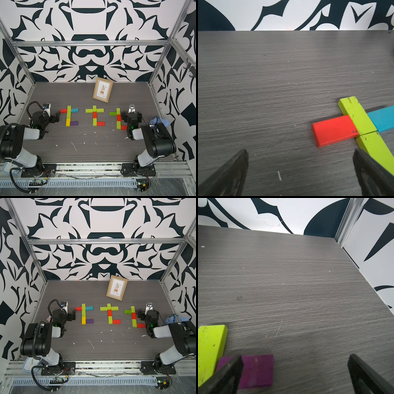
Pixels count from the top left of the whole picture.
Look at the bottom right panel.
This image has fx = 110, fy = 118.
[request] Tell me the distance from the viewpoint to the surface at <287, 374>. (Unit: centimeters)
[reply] 13.1 centimeters
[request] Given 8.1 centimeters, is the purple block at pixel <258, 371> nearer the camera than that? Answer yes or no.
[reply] No
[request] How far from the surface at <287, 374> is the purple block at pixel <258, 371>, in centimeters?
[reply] 3.5 centimeters
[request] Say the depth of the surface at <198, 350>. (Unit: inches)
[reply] 4.8 inches
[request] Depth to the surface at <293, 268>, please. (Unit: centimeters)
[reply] 26.3 centimeters
